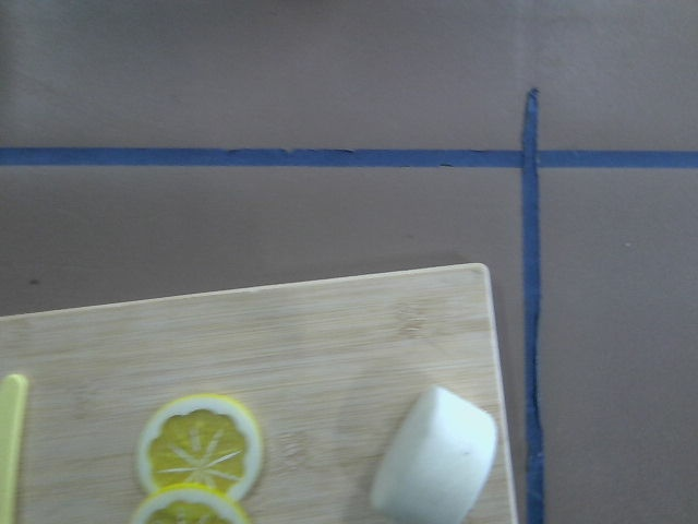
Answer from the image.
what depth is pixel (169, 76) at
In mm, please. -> Approximately 274 mm
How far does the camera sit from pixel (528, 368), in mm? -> Approximately 272 mm
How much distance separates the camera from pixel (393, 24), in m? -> Approximately 0.282 m
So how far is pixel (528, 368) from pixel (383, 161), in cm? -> Approximately 13.6 cm
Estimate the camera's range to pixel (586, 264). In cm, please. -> Approximately 27.8 cm
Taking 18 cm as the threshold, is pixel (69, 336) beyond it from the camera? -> Yes
